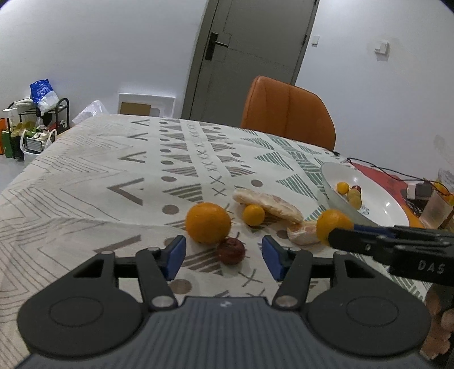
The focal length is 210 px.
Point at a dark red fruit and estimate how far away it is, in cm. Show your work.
Pixel: (230, 250)
Edges: (220, 261), (242, 242)
Size in pixels = √((242 − 220)² + (261 − 242)²) = 29 px
Actual size ≈ 2.6 cm
Depth = focal length × actual size / size in pixels = 210 × 2.6 / 29 = 18.8 cm
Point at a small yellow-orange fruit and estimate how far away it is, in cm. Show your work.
Pixel: (253, 215)
Edges: (242, 211), (264, 220)
Size in pixels = √((264 − 242)² + (220 − 211)²) = 24 px
Actual size ≈ 2.6 cm
Depth = focal length × actual size / size in pixels = 210 × 2.6 / 24 = 22.8 cm
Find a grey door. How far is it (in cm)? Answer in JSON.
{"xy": [250, 51], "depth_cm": 139.2}
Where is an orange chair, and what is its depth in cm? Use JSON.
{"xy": [287, 111], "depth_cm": 80.2}
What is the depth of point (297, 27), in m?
1.306
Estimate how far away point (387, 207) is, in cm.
33.2
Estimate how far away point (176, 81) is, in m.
1.435
